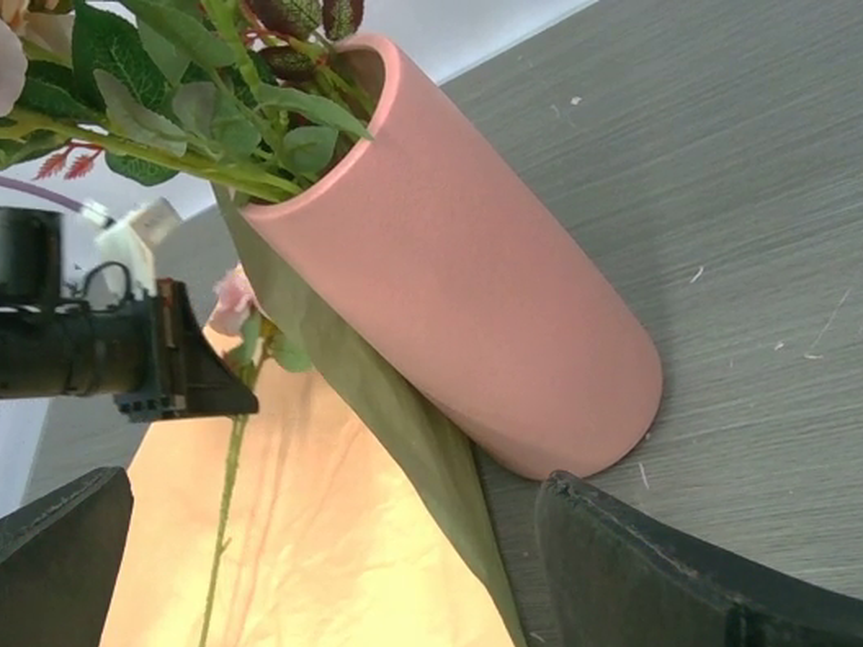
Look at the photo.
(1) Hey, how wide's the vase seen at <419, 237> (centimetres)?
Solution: ~10.0 centimetres
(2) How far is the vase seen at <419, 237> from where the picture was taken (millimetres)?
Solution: ~275 millimetres
